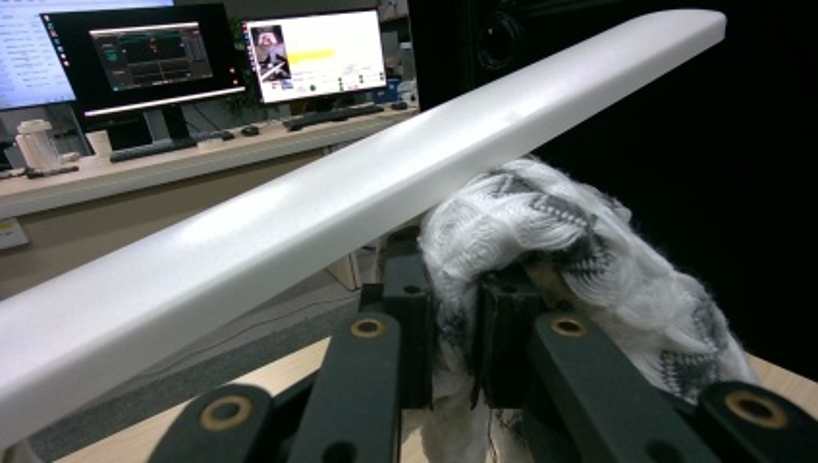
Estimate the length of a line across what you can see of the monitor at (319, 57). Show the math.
Actual size ≈ 59.6 cm
Opposite edges: (249, 64), (382, 52)
Size in pixels = sqrt((382 - 249)^2 + (64 - 52)^2) = 134 px
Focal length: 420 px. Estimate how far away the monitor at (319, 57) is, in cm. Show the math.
Depth = focal length * actual size / size in pixels = 420 * 59.6 / 134 = 186.8 cm
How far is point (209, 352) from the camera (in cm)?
166.0
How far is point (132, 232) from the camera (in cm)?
139.8
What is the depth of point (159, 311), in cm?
8.7
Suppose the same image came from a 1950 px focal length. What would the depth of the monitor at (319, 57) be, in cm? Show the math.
Depth = focal length * actual size / size in pixels = 1950 * 59.6 / 134 = 867.3 cm
